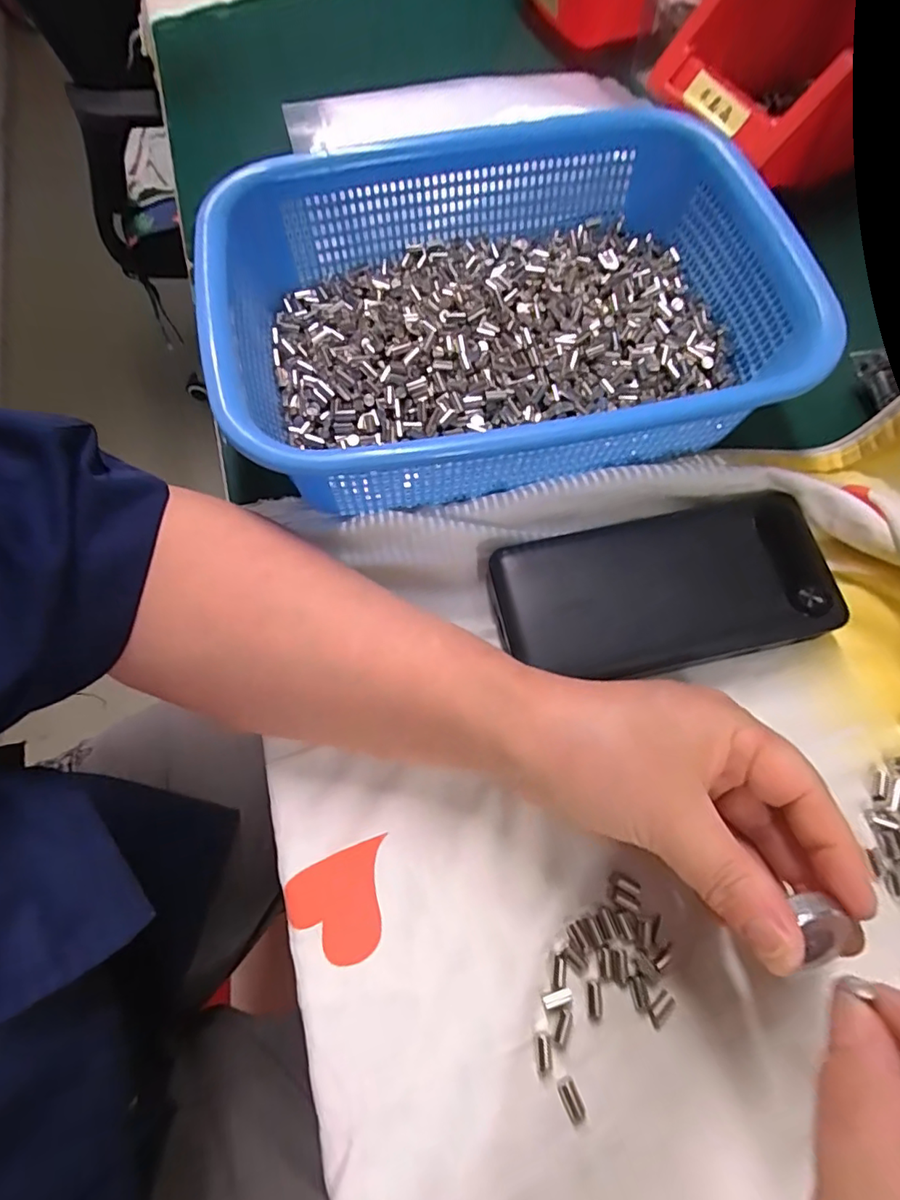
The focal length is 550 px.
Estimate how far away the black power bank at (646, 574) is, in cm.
26.4
